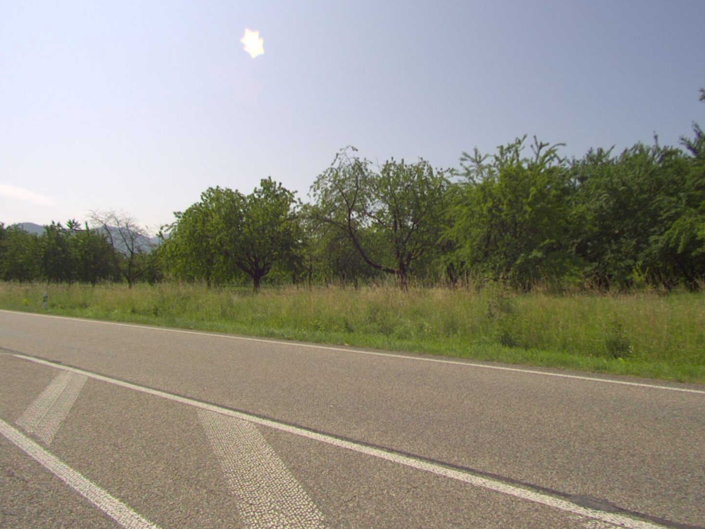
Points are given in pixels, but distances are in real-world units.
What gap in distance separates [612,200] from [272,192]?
1911 cm

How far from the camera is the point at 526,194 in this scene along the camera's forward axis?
19736 mm

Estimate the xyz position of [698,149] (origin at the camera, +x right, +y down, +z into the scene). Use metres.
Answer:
(17.48, -5.63, 24.72)

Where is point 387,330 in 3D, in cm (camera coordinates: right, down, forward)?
(90, 166, 1254)

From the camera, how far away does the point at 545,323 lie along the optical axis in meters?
10.8

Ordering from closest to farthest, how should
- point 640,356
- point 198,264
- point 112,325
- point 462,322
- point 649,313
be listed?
point 640,356
point 649,313
point 462,322
point 112,325
point 198,264

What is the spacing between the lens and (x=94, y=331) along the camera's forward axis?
14087 mm

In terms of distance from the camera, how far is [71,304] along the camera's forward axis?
24794 mm

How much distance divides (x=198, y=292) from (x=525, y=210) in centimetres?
1448

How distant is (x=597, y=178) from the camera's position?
23.9 metres

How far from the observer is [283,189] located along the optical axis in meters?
30.5

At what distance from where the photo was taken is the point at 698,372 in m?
6.87

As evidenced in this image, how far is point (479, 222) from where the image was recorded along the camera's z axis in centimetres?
1942

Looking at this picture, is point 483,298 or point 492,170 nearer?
point 483,298

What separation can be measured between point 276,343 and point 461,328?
433cm

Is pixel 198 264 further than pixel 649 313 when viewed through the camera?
Yes

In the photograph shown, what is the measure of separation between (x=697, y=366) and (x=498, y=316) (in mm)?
4027

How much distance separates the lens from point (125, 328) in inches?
587

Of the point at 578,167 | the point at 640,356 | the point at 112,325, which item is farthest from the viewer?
the point at 578,167

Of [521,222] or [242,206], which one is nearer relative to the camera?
[521,222]

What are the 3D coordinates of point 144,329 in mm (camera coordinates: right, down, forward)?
(-6251, 1898, 14438)

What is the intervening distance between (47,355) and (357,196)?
20789 millimetres

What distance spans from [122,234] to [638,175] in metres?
56.4
